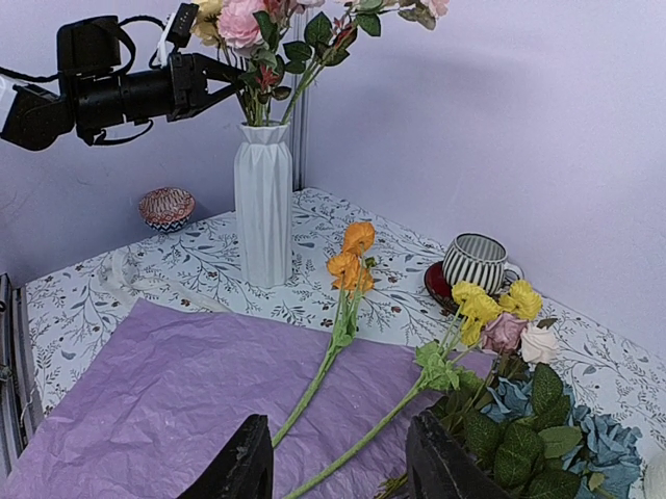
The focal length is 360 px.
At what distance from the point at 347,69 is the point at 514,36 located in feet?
1.214

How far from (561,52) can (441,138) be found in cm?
26.9

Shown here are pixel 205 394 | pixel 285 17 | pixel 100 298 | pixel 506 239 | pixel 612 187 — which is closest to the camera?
pixel 285 17

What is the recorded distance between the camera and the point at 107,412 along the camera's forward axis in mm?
300

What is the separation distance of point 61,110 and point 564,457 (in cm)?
56.7

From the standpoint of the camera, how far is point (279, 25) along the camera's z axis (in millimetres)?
311

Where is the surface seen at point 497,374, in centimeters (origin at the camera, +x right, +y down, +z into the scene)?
(16.2, 12.6, 31.1)

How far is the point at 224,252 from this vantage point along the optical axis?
23.83 inches

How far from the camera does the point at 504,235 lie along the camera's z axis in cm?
57.6

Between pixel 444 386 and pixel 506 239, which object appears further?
pixel 506 239

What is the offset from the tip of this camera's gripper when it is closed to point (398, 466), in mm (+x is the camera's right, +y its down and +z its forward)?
(59, 156, 197)

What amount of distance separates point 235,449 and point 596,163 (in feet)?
1.859

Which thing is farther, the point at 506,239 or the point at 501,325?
the point at 506,239

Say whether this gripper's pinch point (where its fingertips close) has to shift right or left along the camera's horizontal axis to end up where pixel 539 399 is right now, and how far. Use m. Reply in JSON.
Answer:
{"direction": "right", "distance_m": 0.168}

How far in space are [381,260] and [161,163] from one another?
1.580ft

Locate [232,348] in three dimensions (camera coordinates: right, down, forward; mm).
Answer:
(-121, 121, 399)

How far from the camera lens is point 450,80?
550 millimetres

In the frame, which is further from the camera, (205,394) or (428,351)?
(428,351)

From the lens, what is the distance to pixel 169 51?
1.068 ft

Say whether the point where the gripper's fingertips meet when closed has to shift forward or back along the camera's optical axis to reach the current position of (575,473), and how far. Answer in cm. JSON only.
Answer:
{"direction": "forward", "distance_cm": 11.6}

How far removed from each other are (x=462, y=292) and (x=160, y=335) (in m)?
0.412

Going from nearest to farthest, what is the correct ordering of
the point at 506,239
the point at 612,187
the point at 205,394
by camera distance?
the point at 205,394, the point at 612,187, the point at 506,239

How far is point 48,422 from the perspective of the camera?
265 mm

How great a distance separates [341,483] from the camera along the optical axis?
0.272 meters

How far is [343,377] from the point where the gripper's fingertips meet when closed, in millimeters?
310

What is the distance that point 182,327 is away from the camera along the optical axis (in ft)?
1.404

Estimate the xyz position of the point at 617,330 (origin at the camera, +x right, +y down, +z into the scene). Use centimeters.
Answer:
(47.7, 13.9, 45.4)
